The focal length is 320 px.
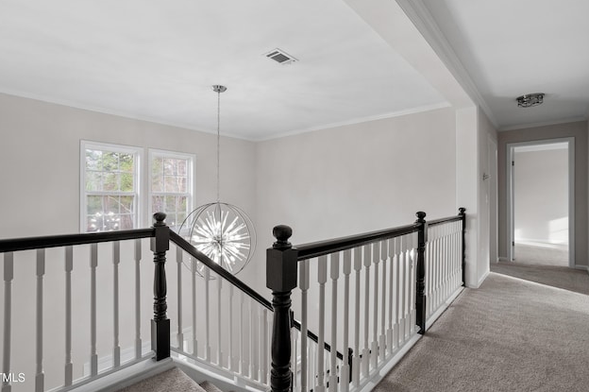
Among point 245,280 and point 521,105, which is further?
point 245,280

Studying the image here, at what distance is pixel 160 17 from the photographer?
2.16 meters

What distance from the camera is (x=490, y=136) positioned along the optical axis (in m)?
4.64

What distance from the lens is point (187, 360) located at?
2.24 meters

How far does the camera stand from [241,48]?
2.58 metres

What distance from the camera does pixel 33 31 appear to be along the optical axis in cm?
232

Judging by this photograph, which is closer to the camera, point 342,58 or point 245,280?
point 342,58

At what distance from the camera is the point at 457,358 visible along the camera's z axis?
6.91 ft

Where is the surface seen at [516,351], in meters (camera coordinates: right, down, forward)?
(1.54, 1.08, 2.20)

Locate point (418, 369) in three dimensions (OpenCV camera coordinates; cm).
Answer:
(77, 108, 197)

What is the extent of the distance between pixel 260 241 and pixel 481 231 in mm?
3782

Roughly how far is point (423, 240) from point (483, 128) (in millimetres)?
2617

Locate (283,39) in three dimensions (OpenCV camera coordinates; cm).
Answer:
(-8, -120, 243)

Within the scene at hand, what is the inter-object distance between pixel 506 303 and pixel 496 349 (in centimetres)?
119

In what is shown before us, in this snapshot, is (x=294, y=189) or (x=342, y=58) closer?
(x=342, y=58)

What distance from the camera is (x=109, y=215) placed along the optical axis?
4.33 metres

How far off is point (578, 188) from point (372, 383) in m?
4.99

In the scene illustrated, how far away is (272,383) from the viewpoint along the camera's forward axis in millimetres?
1223

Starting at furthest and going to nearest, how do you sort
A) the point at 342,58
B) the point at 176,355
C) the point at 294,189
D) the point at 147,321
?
1. the point at 294,189
2. the point at 147,321
3. the point at 342,58
4. the point at 176,355

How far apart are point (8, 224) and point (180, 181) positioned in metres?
2.19

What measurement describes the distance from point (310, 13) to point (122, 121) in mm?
3396

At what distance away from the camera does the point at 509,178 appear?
5.34 m

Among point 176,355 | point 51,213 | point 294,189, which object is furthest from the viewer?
point 294,189
